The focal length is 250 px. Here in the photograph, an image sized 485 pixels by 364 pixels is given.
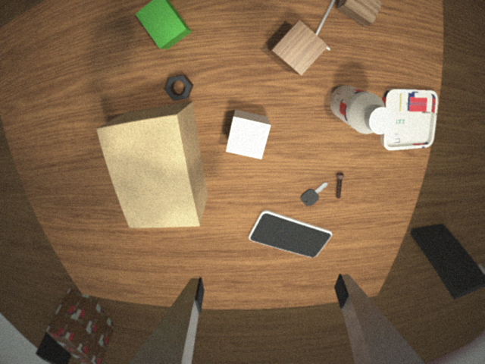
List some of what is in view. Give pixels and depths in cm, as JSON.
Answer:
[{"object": "key", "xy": [311, 195], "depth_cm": 39.2}, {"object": "box", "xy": [156, 166], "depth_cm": 28.2}, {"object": "nut", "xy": [173, 93], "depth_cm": 31.2}, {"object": "bottle", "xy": [360, 109], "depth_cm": 24.4}, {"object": "block", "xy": [248, 134], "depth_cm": 30.3}, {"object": "bolt", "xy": [338, 184], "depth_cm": 37.5}]

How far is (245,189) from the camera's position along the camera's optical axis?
0.393 meters

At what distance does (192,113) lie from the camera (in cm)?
32.2

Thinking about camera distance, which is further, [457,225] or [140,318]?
[140,318]

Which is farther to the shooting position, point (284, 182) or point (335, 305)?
point (335, 305)

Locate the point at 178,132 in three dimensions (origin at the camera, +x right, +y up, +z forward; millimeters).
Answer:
(-70, 54, 263)

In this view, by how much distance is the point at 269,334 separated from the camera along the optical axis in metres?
1.709

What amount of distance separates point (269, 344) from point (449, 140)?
6.546 ft

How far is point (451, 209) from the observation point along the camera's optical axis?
1134mm

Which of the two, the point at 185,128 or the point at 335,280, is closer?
the point at 185,128

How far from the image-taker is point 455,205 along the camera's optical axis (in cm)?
111.8

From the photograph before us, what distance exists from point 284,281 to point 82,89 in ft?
1.734

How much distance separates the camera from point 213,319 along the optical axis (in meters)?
1.608

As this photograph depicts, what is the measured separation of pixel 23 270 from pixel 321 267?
254.2cm

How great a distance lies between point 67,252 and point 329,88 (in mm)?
654

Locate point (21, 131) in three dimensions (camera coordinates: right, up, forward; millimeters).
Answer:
(-436, 100, 343)

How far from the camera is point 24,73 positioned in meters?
0.291

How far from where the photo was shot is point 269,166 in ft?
1.226
